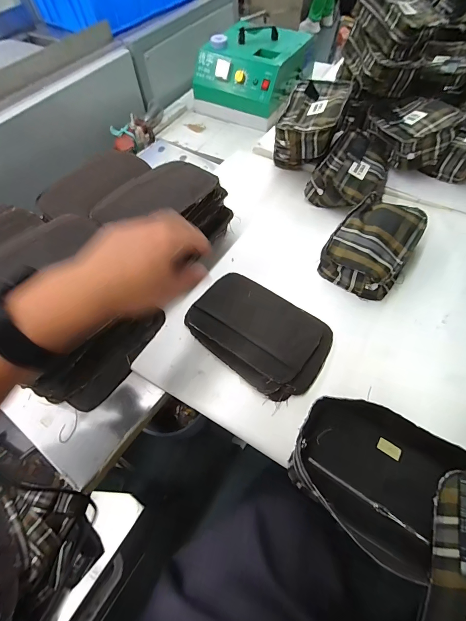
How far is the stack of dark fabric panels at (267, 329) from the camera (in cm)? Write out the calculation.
Opposite edges: (201, 295), (317, 376)
Actual size: about 22.7 cm
Apparent size = sqrt((317 - 201)^2 + (376 - 295)^2) = 141 px
Focal length: about 310 px
Depth = focal length * actual size / apparent size = 310 * 22.7 / 141 = 49.9 cm
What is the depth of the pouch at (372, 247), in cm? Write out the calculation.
Opposite edges: (396, 204), (349, 292)
Actual size: about 18.2 cm
Apparent size = sqrt((396 - 349)^2 + (292 - 204)^2) = 100 px
Depth = focal length * actual size / apparent size = 310 * 18.2 / 100 = 56.4 cm
